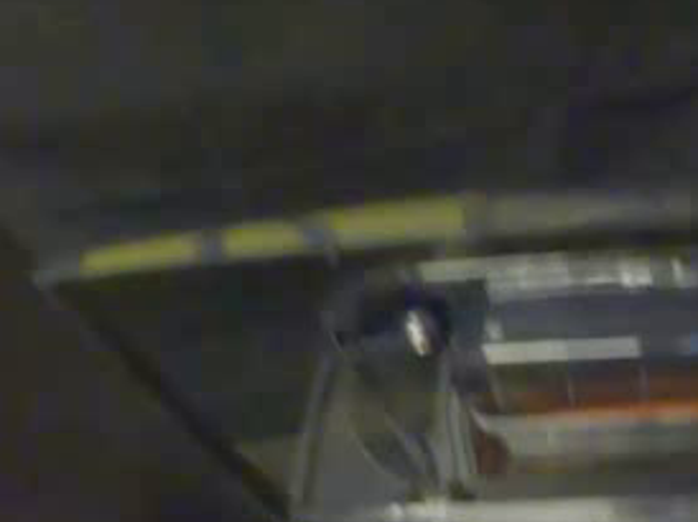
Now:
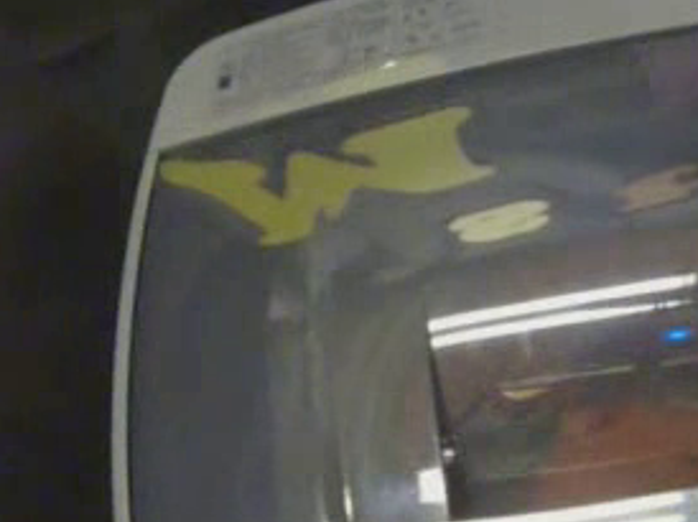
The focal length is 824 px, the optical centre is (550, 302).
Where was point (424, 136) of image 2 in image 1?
moved
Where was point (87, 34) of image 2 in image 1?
[186, 179]
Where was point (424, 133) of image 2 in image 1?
moved
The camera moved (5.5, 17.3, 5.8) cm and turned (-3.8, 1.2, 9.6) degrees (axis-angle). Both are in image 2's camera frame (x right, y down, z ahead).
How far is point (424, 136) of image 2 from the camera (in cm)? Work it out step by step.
Same point in image 1: it moved, so can't triangulate
Depth ≈ 27.8 cm
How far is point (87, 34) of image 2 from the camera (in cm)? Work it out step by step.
Same point in image 1: (186, 179)
Lens distortion: too large to triangulate
Depth ≈ 65.7 cm
